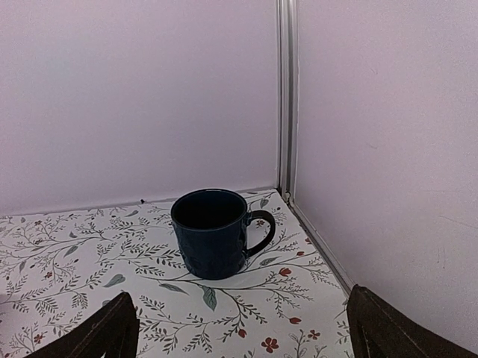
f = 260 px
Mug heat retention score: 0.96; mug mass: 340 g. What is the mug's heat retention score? The mug's heat retention score is 0.96.
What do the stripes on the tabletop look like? The tabletop surface isn't striped; it has a pattern of leaves, vines and small flowers.
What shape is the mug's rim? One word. Round
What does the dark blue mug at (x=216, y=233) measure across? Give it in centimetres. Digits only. 11.3
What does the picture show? A dark mug stands on a white surface with a leaf and flower pattern, in front of pale panels, with two black gripper fingers at the bottom edge.
